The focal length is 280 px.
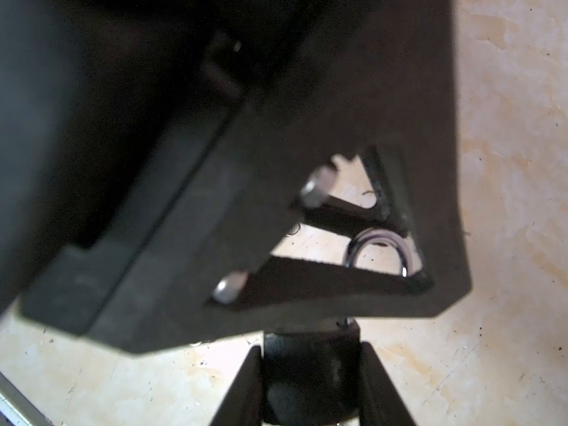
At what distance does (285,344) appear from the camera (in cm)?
8.5

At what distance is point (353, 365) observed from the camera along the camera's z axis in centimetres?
8.5

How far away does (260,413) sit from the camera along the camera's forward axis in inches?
3.33

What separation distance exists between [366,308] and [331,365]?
28 mm

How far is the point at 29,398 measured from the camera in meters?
0.255

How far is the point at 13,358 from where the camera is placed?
258mm

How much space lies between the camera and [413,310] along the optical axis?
7.1 cm

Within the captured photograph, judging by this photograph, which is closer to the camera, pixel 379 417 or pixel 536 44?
pixel 379 417

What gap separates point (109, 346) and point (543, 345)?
12.95 inches

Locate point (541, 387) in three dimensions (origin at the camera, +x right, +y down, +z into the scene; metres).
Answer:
(0.224, 0.142, 0.231)

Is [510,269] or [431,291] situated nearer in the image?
[431,291]

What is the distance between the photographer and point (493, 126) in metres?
0.245

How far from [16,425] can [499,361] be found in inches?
16.04

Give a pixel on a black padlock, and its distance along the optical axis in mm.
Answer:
(309, 375), 84 mm

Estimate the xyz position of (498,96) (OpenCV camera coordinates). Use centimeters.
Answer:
(20.2, -10.3, 24.6)

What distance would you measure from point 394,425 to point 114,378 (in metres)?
0.266

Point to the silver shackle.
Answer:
(376,246)

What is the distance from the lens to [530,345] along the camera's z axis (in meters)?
0.233

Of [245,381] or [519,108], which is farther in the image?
[519,108]
